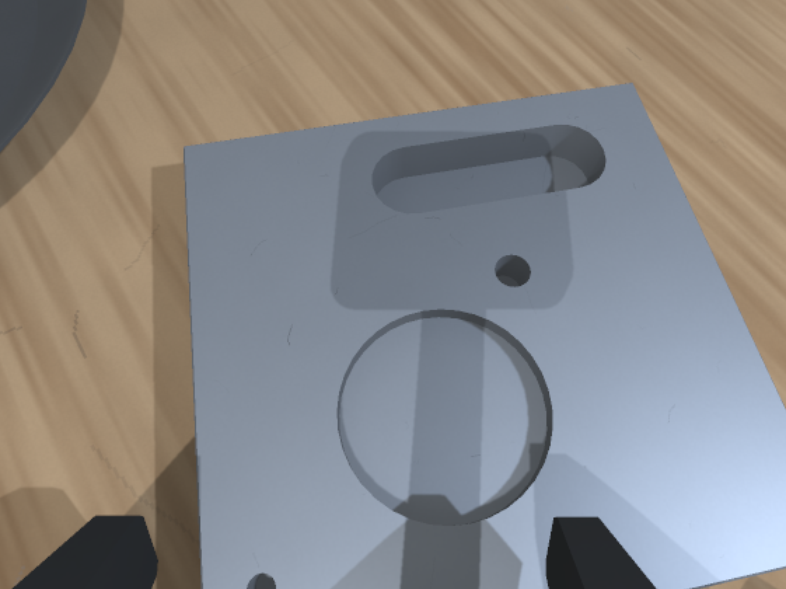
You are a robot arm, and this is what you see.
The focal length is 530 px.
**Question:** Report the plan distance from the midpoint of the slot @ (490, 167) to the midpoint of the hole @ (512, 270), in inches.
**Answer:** 1.2 inches

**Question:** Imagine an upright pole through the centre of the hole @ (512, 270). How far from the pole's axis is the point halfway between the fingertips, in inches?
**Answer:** 2.7 inches

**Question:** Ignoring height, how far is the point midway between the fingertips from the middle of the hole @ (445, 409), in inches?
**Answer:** 1.2 inches

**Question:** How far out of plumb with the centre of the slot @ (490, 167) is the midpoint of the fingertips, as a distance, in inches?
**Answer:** 3.7 inches

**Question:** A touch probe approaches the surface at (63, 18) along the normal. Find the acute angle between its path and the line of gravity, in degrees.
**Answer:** 29°

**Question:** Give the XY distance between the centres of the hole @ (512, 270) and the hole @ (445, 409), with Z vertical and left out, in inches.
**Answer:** 1.5 inches

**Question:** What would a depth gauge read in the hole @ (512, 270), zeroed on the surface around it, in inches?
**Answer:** 0.4 inches

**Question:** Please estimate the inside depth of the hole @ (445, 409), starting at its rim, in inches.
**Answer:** 0.2 inches

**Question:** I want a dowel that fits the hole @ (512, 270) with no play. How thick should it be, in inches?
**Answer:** 0.3 inches

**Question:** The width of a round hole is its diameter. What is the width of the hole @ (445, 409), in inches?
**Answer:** 1.8 inches

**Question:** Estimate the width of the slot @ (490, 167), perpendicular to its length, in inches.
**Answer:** 0.8 inches

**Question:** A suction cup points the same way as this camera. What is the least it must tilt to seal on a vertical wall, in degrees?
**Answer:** 66°

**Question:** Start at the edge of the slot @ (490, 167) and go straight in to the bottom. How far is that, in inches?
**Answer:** 0.5 inches

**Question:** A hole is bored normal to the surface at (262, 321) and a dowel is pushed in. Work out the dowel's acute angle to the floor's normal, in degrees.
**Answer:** 0°

